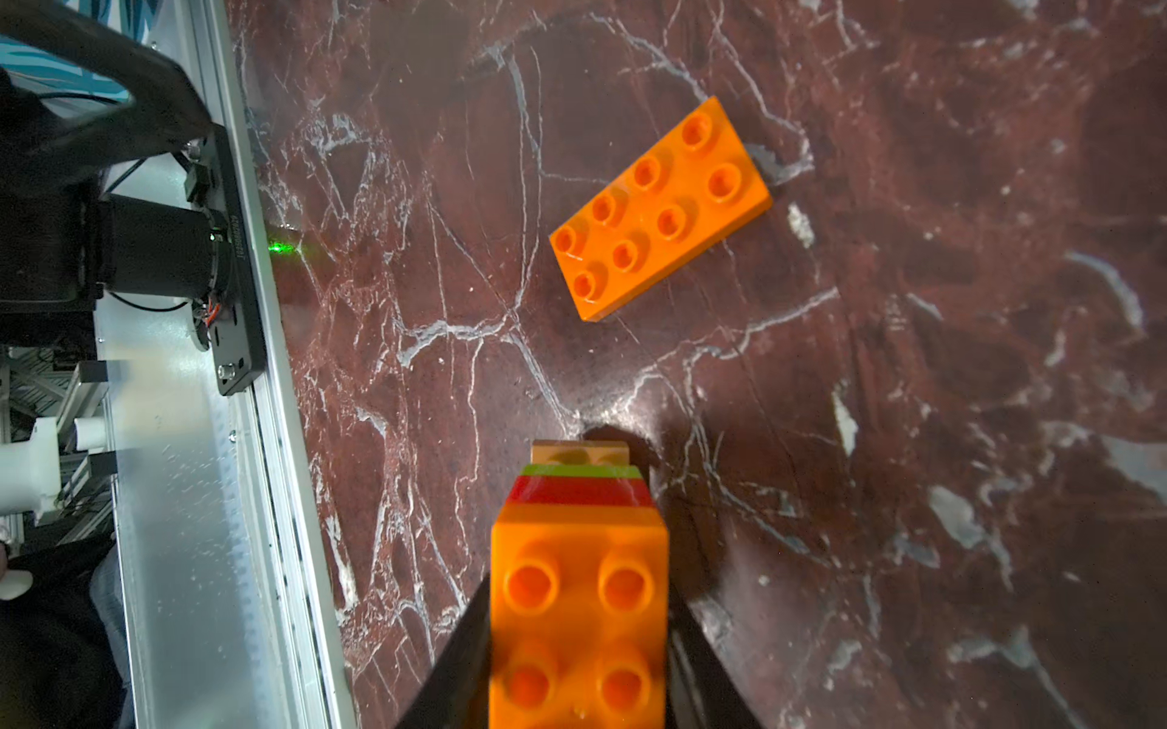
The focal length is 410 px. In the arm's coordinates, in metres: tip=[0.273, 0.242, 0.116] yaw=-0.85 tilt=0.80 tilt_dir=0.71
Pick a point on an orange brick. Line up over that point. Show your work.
Orange brick: pixel (690, 191)
Spot straight below the gripper: (576, 591)
Offset right in the picture: about 0.032 m
Offset up in the picture: about 0.093 m
Picture right, in the arm's axes = (cos(yaw), sin(yaw)) = (cos(-0.85), sin(-0.85)) = (0.660, -0.751)
Picture up, in the arm's axes = (-sin(yaw), cos(yaw)) = (0.751, 0.660)
Move = offset right * picture right + offset up * picture up = 0.032 * (0.660, -0.751) + 0.093 * (0.751, 0.660) = (0.091, 0.037) m
Goal = tip + move = (0.273, 0.242) + (0.091, 0.037) = (0.364, 0.279) m
Length of the move = sqrt(0.091^2 + 0.037^2) = 0.098 m
Lined up before the move (within 0.02 m)? 0.098 >= 0.02, so no
